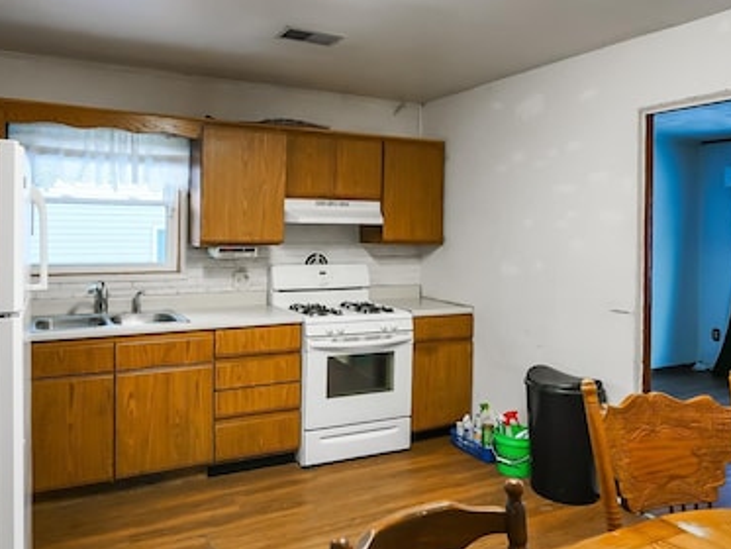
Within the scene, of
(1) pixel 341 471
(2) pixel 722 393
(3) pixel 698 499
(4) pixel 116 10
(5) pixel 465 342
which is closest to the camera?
(3) pixel 698 499

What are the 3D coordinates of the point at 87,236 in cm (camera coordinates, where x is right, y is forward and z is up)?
(-177, 340, 25)

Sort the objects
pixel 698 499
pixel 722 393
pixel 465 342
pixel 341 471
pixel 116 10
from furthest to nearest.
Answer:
1. pixel 722 393
2. pixel 465 342
3. pixel 341 471
4. pixel 116 10
5. pixel 698 499

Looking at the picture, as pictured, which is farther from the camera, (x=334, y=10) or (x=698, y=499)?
(x=334, y=10)

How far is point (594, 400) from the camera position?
4.97 ft

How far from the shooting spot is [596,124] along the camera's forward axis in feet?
10.5

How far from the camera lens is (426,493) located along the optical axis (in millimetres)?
3275

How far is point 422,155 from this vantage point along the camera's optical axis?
169 inches

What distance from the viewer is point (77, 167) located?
320 cm

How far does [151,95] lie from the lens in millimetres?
3525

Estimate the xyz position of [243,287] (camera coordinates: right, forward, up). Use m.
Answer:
(-0.88, 3.95, -0.08)

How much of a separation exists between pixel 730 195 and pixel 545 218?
334cm

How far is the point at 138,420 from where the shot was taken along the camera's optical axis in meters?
3.06

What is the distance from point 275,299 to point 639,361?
225cm

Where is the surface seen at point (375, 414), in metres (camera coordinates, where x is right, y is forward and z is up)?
(0.05, 3.73, -0.89)

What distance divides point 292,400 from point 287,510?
2.27 ft

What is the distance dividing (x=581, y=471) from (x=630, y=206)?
4.70 ft

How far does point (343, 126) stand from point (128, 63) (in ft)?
5.33

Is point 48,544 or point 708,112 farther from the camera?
point 708,112

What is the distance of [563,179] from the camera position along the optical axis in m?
3.43

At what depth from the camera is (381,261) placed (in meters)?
4.54

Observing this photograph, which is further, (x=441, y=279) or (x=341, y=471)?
(x=441, y=279)

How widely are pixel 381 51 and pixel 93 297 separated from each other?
2306 mm
